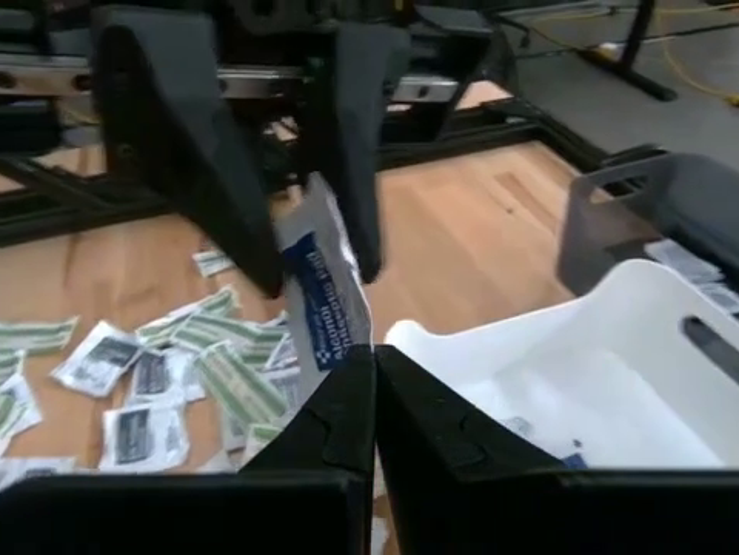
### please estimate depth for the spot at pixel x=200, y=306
Somewhere near 39.5 centimetres.

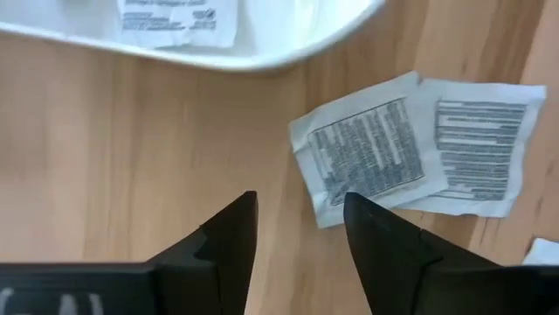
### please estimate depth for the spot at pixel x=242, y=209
Somewhere near 8.8 centimetres.

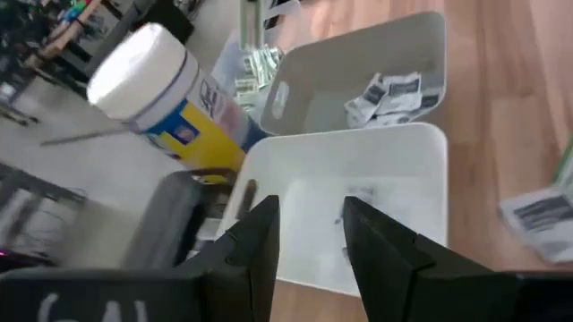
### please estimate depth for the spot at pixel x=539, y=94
Somewhere near 27.3 centimetres.

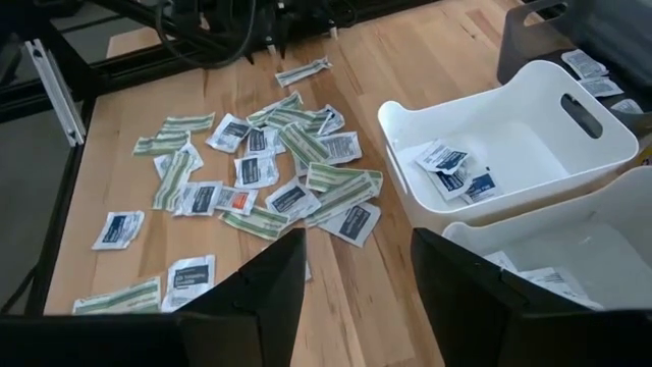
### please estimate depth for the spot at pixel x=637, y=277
Somewhere near 28.2 centimetres.

